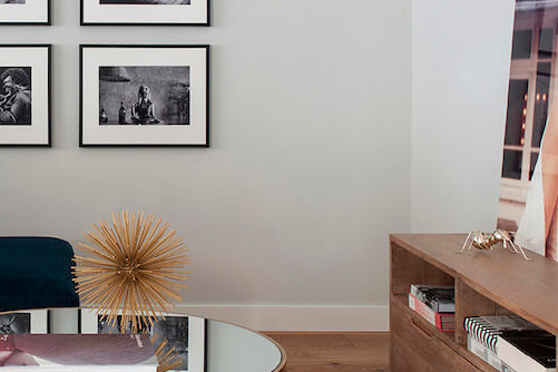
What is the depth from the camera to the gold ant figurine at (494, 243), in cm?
268.9
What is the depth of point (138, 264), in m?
2.363
